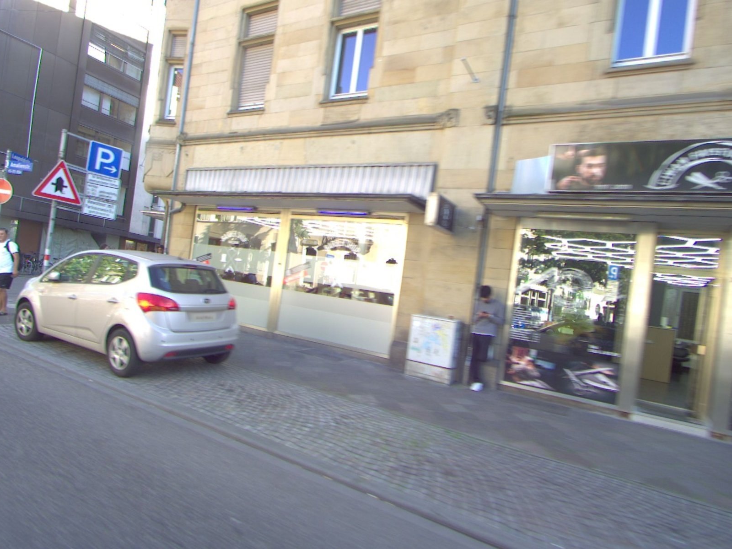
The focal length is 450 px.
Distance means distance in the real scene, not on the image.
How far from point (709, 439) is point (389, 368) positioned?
15.5 feet

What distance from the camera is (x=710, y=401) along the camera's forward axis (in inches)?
261

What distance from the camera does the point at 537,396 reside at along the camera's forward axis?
7.27m

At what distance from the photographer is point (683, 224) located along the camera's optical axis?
263 inches

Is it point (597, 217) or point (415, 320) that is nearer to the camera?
point (597, 217)

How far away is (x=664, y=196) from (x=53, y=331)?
868cm

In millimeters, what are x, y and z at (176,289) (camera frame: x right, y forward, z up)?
(-2518, 5895, -198)

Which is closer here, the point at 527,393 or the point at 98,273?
the point at 98,273

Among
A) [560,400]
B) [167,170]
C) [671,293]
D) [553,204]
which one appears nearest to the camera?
[553,204]

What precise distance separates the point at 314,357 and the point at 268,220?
188 inches

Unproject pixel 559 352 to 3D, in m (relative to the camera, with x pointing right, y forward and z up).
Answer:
(3.07, 7.27, -1.20)

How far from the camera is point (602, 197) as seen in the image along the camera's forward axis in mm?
6184

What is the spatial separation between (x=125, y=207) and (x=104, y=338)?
29.5 m

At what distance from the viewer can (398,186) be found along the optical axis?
342 inches

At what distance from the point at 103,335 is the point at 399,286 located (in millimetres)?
4988

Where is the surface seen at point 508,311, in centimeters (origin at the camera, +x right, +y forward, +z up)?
(239, 764, -59)

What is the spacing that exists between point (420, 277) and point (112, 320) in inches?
201

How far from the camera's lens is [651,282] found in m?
6.95

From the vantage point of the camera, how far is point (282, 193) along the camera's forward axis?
9.69m

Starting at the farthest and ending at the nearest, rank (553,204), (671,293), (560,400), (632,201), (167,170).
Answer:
1. (671,293)
2. (167,170)
3. (560,400)
4. (553,204)
5. (632,201)

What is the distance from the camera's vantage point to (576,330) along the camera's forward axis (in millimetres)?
7309

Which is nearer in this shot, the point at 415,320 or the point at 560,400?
the point at 560,400

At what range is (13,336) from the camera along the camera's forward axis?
23.8 feet
